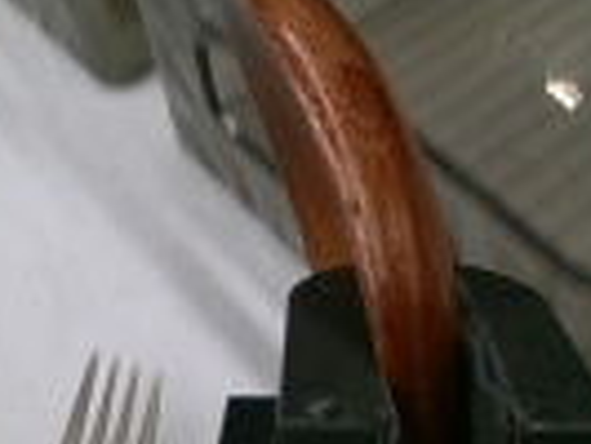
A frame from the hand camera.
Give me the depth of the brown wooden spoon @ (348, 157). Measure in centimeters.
9.3 centimeters
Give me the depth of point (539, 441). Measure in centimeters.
7.1 centimeters
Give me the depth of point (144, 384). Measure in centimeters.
22.8 centimeters
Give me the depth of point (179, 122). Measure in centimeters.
26.4 centimeters
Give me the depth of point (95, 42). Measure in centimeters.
28.4 centimeters
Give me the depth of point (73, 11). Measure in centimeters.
28.0 centimeters
